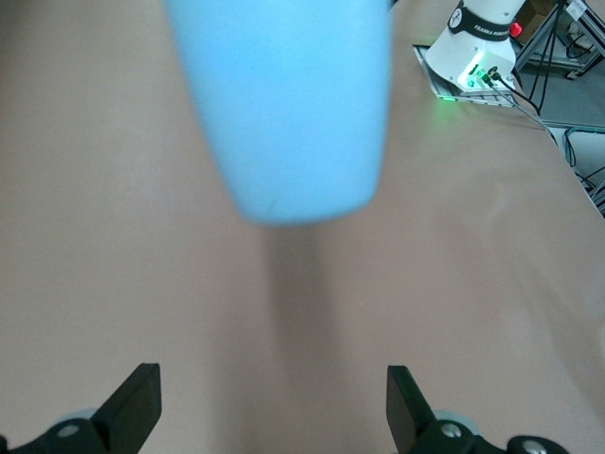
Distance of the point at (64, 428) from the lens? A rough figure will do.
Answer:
10 cm or so.
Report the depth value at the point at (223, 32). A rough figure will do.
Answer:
The point at (223, 32) sits about 13 cm away.
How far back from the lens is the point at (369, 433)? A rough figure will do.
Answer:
44 cm from the camera.
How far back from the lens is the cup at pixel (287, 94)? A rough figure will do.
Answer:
Its depth is about 14 cm.
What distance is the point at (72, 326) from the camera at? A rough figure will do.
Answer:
Roughly 43 cm from the viewpoint.
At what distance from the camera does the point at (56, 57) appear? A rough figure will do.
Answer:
Somewhere near 65 cm.
